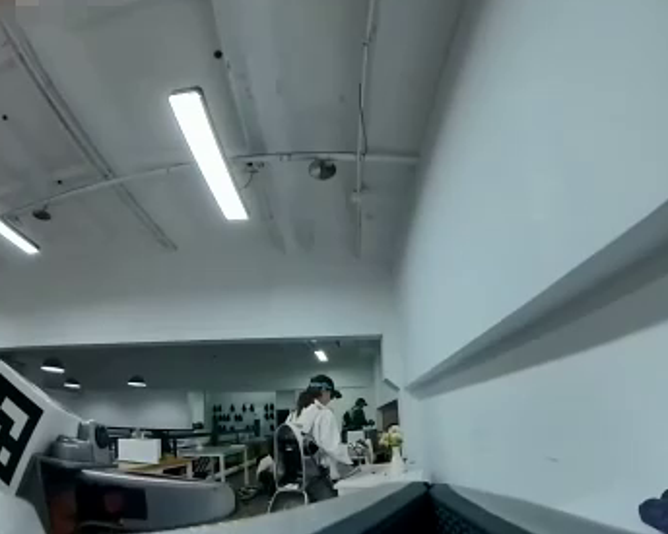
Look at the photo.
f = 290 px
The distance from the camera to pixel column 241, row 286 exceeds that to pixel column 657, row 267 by 329.6 cm.
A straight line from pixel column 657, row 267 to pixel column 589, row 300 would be 22.3 cm long.
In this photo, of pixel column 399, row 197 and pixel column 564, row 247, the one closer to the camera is pixel column 564, row 247.
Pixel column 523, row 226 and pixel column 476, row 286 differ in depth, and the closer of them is pixel column 523, row 226.
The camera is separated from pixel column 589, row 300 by 56.6 cm.
